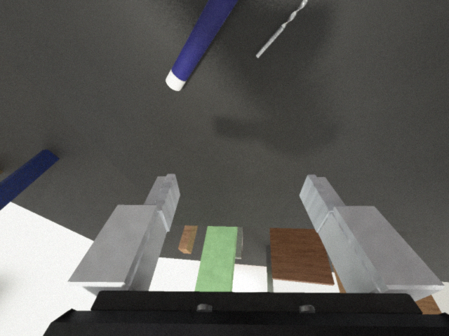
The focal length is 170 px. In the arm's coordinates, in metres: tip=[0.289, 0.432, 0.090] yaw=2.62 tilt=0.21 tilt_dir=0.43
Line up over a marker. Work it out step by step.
Marker: at (199, 40)
Spot straight below the gripper: (247, 101)
Error right in the picture ≈ -0.047 m
Error up in the picture ≈ 0.062 m
Picture right, in the arm's axes = (cos(yaw), sin(yaw)) = (cos(2.62), sin(2.62)) = (-0.867, 0.498)
Picture up, in the arm's axes = (-sin(yaw), cos(yaw)) = (-0.498, -0.867)
Move = error right × picture right + error up × picture up = -0.047 × (-0.867, 0.498) + 0.062 × (-0.498, -0.867) = (0.010, -0.077) m
New position = tip + move = (0.289, 0.432) + (0.010, -0.077) = (0.299, 0.355) m
Distance to move = √(0.010² + (-0.077)²) = 0.078 m
Lined up to begin with (within 0.02 m)? 0.078 ≥ 0.02, so no
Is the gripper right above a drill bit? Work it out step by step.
Drill bit: at (280, 29)
Spot straight below the gripper: (247, 101)
Error right in the picture ≈ 0.023 m
Error up in the picture ≈ 0.069 m
Picture right, in the arm's axes = (cos(yaw), sin(yaw)) = (cos(2.62), sin(2.62)) = (-0.867, 0.498)
Picture up, in the arm's axes = (-sin(yaw), cos(yaw)) = (-0.498, -0.867)
Move = error right × picture right + error up × picture up = 0.023 × (-0.867, 0.498) + 0.069 × (-0.498, -0.867) = (-0.054, -0.048) m
New position = tip + move = (0.289, 0.432) + (-0.054, -0.048) = (0.235, 0.384) m
Distance to move = √((-0.054)² + (-0.048)²) = 0.072 m
Lined up (within 0.02 m)? 0.072 ≥ 0.02, so no
